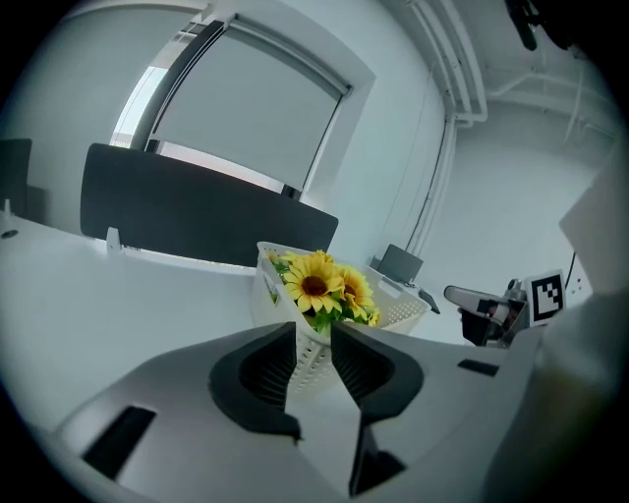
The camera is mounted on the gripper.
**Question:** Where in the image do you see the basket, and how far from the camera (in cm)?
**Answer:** [403, 308], 33.5 cm

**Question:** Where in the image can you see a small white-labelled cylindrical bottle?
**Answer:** The camera can't see the small white-labelled cylindrical bottle from here.

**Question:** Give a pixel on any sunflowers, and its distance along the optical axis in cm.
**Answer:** [319, 285], 20.0 cm

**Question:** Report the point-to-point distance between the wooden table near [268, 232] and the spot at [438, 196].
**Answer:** I can't find the wooden table in this picture.

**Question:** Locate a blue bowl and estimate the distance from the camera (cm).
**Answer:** I don't see a blue bowl.

